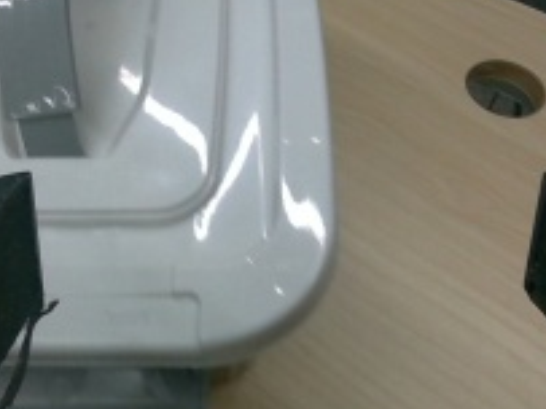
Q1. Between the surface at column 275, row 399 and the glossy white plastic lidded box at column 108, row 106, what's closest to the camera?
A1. The glossy white plastic lidded box at column 108, row 106 sits closer.

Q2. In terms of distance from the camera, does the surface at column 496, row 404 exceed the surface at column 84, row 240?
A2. Yes

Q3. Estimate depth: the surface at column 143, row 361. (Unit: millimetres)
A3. It's roughly 152 mm from the lens.

